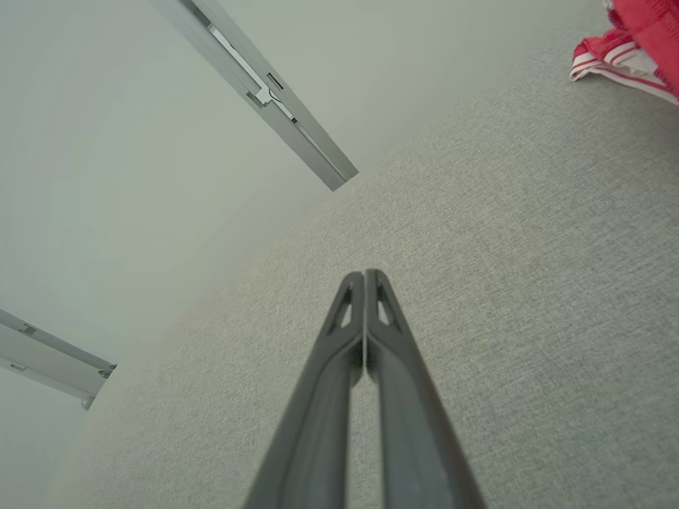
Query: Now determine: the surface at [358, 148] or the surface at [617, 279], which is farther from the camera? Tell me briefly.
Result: The surface at [358, 148] lies farther out.
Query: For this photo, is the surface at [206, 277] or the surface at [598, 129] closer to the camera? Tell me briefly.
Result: Should be the surface at [598, 129].
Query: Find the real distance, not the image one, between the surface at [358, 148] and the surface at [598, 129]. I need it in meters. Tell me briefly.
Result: They're about 0.542 metres apart.
